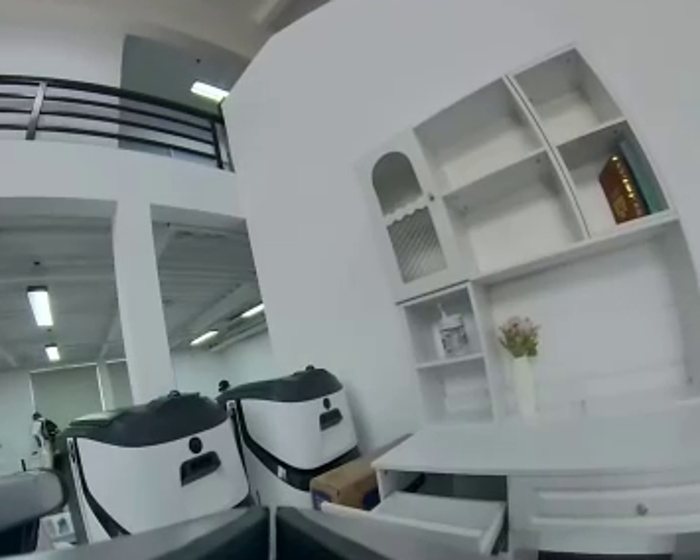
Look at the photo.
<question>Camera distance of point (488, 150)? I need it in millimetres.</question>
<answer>1298 mm</answer>
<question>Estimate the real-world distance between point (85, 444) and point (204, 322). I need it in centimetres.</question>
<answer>475.4 cm</answer>
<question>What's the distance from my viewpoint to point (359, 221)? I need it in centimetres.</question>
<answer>166.1 cm</answer>
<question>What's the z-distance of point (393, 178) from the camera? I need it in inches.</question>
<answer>50.0 in</answer>
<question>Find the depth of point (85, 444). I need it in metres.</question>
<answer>0.562 m</answer>
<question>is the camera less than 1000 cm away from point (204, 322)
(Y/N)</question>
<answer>Y</answer>
